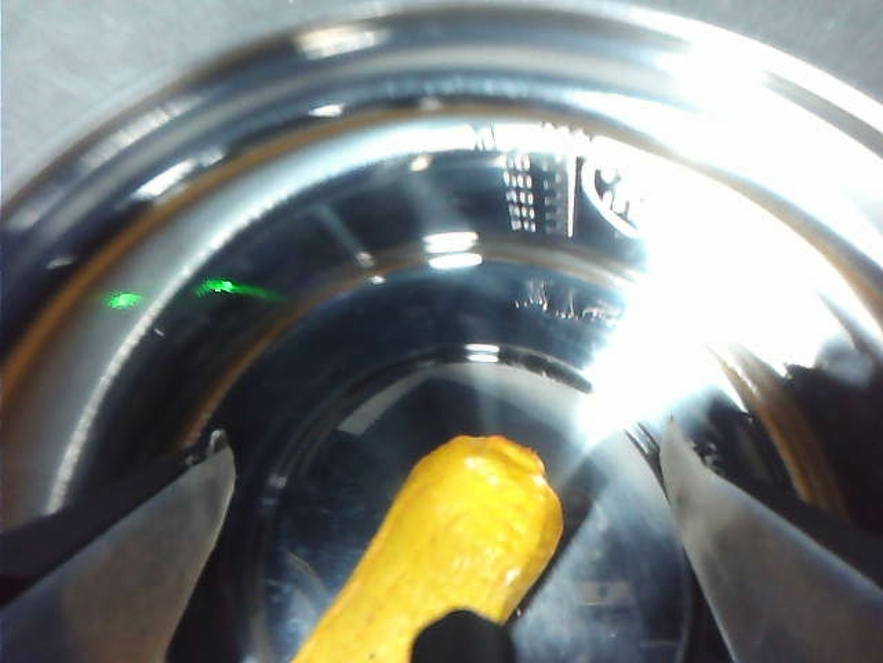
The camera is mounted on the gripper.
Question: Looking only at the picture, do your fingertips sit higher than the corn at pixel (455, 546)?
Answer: Yes

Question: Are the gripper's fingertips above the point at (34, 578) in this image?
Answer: Yes

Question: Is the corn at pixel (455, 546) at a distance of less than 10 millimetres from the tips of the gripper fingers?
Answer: No

